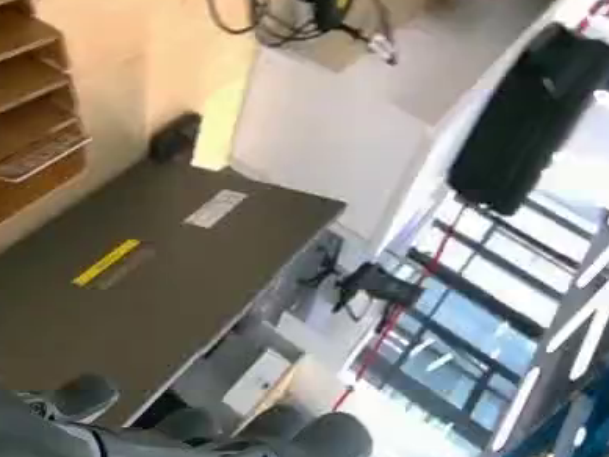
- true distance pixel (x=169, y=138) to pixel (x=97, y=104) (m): 0.15
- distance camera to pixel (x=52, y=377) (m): 0.48
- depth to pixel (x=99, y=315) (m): 0.54
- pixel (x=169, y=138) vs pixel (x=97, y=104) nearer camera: pixel (x=97, y=104)
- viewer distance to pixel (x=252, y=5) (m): 0.80
